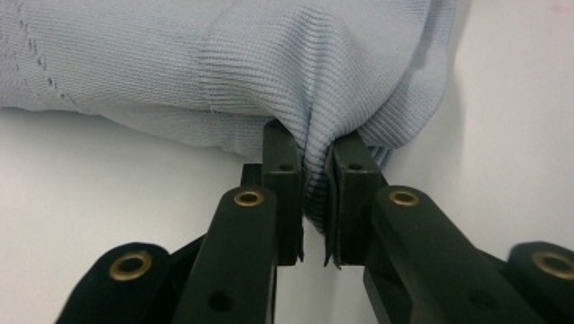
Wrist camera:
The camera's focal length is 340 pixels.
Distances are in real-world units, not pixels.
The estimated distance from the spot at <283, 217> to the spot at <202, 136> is 5.4 cm.
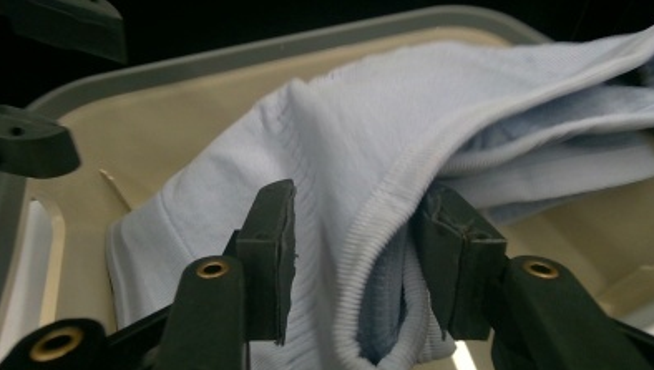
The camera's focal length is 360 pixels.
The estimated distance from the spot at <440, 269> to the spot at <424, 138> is 3.4 cm.
